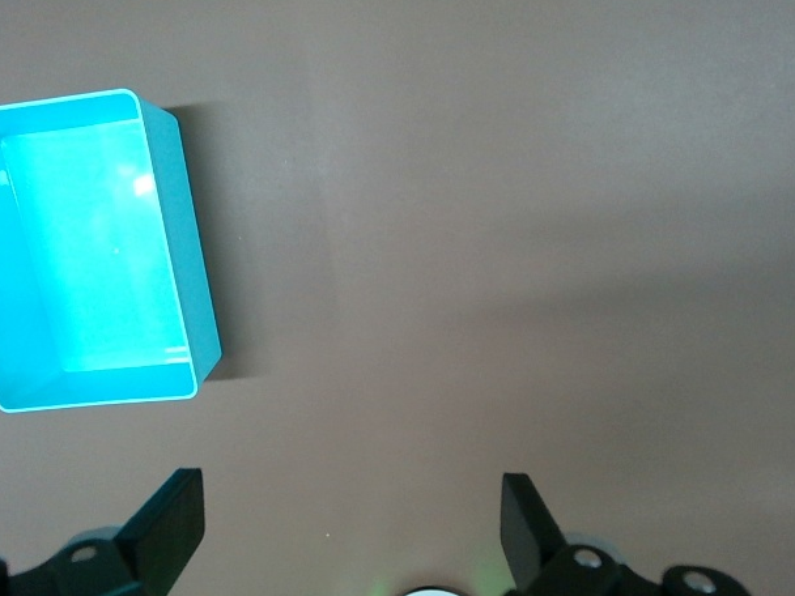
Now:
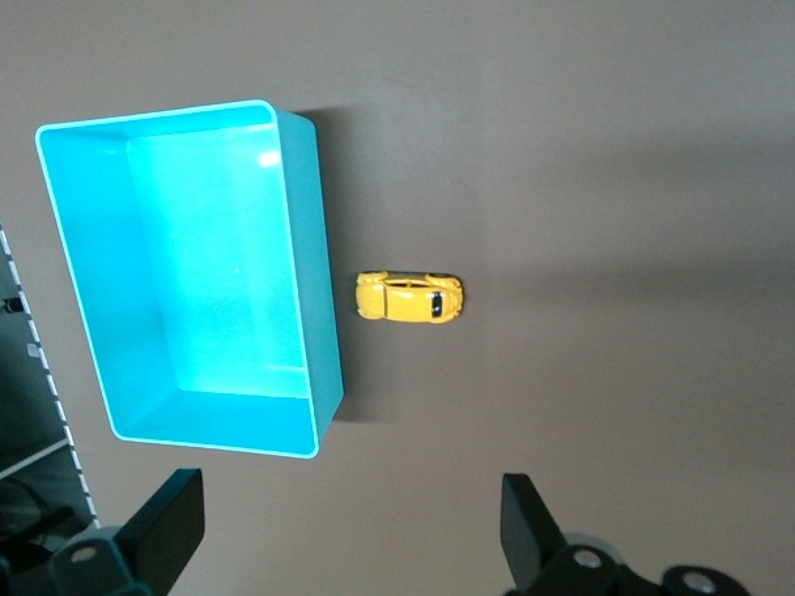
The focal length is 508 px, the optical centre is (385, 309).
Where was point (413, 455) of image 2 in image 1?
[286, 402]
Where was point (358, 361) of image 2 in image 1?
[231, 322]
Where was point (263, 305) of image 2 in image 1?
[141, 280]
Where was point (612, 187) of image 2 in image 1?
[414, 159]
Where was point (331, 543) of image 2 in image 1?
[221, 501]
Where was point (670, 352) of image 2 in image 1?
[473, 285]
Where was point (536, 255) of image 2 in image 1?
[365, 216]
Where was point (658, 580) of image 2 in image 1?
on the gripper
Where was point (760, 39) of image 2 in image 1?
[495, 50]
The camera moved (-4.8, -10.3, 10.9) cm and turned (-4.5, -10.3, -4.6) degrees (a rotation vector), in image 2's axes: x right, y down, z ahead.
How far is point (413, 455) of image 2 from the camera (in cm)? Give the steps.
Same point in image 1: (286, 402)
Lens distortion: small
With the camera's turn undone = (286, 402) rotated by (4.5, 10.3, 4.6) degrees = (374, 355)
Parallax in y = 355 - 455 = -100 px
Pixels from centre = 355 - 309 = 46 px
Depth = (focal length · move down - pixels from centre · move ahead) / parallax = (508 · (-10.3) - 46 · 10.9) / (-100) = (-5232.4 - 501.4) / (-100) = -5733.8 / (-100) = 57.3 cm
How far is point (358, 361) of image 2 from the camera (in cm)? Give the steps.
Same point in image 1: (231, 322)
Lens distortion: small
With the camera's turn undone = (231, 322) rotated by (4.5, 10.3, 4.6) degrees = (327, 274)
Parallax in y = 274 - 361 = -87 px
Pixels from centre = 274 - 309 = -35 px
Depth = (focal length · move down - pixels from centre · move ahead) / parallax = (508 · (-10.3) - (-35) · 10.9) / (-87) = (-5232.4 - (-381.5)) / (-87) = -4850.9 / (-87) = 55.8 cm
